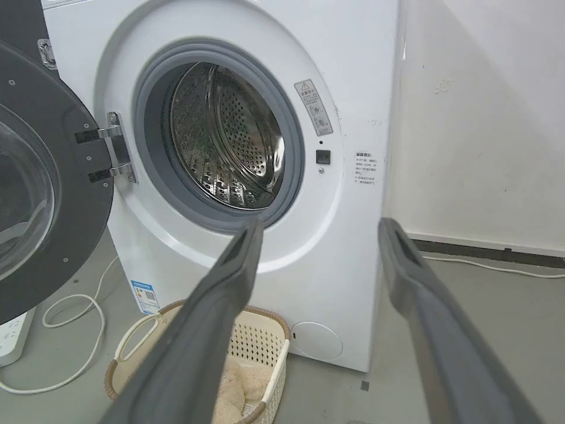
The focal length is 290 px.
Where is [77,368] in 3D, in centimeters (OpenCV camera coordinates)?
(-47.5, 36.5, 70.5)

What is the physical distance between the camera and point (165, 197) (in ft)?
2.006

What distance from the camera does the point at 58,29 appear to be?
0.517 m

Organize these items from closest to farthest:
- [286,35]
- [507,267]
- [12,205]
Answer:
[286,35] < [12,205] < [507,267]

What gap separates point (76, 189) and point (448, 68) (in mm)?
898

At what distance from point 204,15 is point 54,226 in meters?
0.428

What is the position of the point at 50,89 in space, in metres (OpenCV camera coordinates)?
(-0.366, -0.193, 0.478)

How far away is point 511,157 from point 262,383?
86.9 centimetres

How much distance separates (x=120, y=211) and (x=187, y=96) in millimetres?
286

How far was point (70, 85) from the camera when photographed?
56.0 cm

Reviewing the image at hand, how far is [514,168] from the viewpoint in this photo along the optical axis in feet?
2.494

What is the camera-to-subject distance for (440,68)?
28.83 inches

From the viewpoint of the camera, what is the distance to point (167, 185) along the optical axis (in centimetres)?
59.9

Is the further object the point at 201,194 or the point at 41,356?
the point at 41,356

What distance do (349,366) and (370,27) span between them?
0.611 meters

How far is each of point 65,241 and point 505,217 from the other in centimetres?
111.4

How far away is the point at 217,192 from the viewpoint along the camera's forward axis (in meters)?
0.695

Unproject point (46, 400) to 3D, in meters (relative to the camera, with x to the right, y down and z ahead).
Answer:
(-0.501, 0.401, 0.641)

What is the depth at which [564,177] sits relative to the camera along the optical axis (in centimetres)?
71.9

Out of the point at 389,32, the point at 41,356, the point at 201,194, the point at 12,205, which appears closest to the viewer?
the point at 389,32

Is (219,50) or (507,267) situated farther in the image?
(507,267)

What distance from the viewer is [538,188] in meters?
0.757

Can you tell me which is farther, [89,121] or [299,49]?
[89,121]
